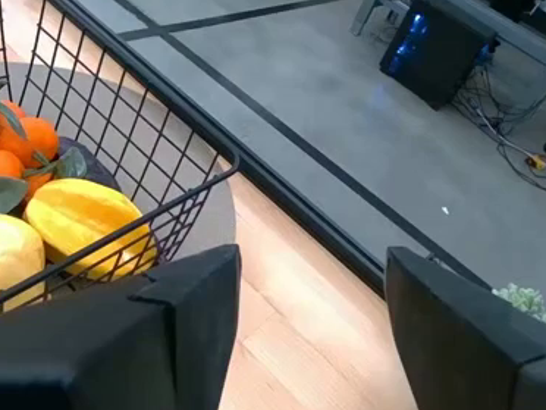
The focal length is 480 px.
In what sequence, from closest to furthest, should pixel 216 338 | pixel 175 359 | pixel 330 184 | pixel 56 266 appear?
pixel 175 359
pixel 216 338
pixel 56 266
pixel 330 184

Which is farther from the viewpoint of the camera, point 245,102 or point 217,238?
point 245,102

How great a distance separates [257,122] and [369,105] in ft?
2.283

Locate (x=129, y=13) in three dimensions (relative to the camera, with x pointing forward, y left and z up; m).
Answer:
(2.158, 0.658, 0.879)

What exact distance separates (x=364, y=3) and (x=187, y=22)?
1.042 m

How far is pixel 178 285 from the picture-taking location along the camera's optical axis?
7.5 cm

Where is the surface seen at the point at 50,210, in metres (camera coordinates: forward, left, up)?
(0.336, 0.157, -0.004)

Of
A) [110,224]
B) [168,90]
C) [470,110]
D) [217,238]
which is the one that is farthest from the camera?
[470,110]

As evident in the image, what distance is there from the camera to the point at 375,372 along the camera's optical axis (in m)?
0.401

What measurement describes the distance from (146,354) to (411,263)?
58mm

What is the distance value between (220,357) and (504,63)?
321.6cm

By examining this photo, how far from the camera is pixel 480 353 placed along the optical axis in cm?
6.9

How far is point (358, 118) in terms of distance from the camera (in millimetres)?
2203

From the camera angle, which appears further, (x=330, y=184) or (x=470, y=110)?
(x=470, y=110)

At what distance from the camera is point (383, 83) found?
8.361 feet

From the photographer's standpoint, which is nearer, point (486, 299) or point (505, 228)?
point (486, 299)

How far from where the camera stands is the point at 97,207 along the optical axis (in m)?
0.351

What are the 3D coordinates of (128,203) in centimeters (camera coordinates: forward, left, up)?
(36.9, 11.2, 0.2)

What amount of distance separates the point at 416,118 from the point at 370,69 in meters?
0.418

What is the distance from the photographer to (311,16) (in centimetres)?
283.3

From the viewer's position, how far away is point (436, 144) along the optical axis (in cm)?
227.7

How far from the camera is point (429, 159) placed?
2171mm
